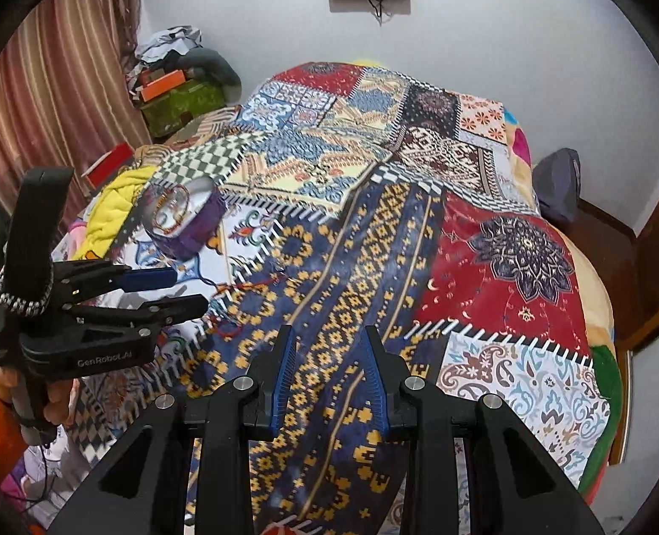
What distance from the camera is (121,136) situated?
1.208 meters

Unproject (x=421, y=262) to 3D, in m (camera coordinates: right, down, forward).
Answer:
(0.082, -0.005, 0.223)

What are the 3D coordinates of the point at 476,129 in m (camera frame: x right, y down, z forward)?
(0.358, -0.334, 0.497)

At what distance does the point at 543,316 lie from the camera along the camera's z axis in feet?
0.471

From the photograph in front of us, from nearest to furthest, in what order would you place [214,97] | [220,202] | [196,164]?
[220,202], [196,164], [214,97]

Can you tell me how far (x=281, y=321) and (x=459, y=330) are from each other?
131 millimetres

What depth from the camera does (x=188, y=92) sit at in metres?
1.180

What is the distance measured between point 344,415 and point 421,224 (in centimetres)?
17.6

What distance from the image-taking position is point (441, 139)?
0.490 m

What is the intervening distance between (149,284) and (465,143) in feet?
2.049

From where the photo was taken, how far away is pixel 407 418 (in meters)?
0.066

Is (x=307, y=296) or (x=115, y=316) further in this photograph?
(x=307, y=296)

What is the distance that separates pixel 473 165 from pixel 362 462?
0.534 m

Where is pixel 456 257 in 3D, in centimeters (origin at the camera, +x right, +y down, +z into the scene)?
(11.5, -1.0, 21.6)

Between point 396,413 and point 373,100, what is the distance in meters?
0.698

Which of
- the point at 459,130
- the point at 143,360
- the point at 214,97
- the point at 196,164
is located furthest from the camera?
the point at 214,97

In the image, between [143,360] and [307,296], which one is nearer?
[143,360]

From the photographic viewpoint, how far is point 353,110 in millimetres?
550

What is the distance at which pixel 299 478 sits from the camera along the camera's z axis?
124 mm

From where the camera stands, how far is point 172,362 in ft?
0.572

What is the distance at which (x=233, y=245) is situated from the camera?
257 mm

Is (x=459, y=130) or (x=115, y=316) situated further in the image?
(x=459, y=130)

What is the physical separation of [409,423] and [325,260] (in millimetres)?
186
